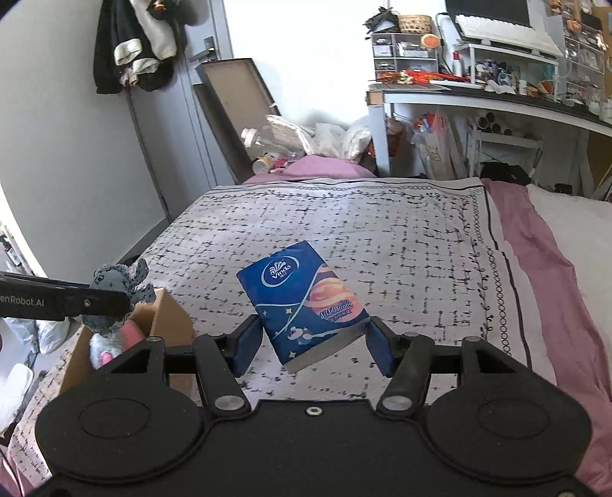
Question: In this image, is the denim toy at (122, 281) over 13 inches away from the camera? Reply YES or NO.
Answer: NO

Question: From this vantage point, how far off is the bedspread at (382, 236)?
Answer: 19.2 inches

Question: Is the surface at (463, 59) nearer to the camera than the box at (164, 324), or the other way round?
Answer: the box at (164, 324)

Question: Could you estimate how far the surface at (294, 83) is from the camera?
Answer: 41.2 inches

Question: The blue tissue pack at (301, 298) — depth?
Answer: 5.4 inches

